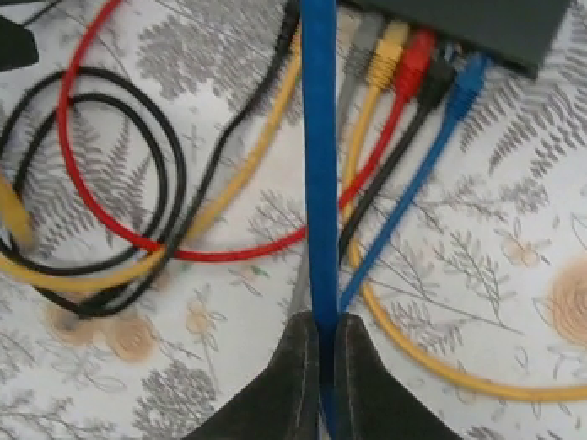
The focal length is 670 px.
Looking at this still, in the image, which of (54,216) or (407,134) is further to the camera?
(54,216)

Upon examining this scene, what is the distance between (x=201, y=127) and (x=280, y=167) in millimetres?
53

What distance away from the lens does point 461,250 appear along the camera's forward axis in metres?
0.33

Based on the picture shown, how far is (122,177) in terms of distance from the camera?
1.294ft

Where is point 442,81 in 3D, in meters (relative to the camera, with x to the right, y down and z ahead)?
(0.074, -0.068, 0.328)

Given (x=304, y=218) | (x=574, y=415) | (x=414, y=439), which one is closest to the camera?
(x=414, y=439)

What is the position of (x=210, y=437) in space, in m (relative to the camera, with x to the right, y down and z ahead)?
(-0.010, 0.027, 0.082)

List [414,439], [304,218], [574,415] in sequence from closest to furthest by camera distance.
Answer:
[414,439] < [574,415] < [304,218]

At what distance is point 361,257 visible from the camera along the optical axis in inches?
13.52

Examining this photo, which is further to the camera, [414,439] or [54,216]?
[54,216]

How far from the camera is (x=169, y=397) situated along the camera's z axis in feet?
1.23

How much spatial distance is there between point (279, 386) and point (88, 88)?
34.4 centimetres

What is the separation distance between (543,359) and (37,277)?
0.933 ft

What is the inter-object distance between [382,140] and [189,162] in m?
0.11

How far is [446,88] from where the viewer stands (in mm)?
329

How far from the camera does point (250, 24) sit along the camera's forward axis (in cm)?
37.8

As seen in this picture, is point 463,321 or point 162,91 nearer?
point 463,321

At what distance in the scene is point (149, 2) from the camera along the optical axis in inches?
15.65

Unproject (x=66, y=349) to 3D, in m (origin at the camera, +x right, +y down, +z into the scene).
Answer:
(-0.134, 0.077, 0.397)

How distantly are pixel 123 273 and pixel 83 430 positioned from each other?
0.10 metres

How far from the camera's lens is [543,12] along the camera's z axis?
308 mm

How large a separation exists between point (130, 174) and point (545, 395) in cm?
25.7

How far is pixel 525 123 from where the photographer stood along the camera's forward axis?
12.97 inches
